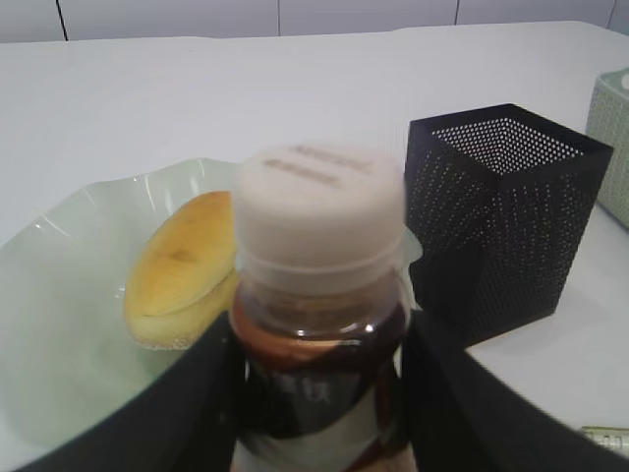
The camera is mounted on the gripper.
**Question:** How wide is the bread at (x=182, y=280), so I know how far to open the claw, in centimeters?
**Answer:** I'd estimate 4.7 cm.

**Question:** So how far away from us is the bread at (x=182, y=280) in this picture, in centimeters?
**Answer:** Roughly 22.0 cm from the viewpoint.

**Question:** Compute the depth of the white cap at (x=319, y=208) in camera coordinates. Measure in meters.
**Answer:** I'd say 0.085 m.

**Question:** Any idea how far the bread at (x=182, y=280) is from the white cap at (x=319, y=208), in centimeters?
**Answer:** approx 15.1 cm

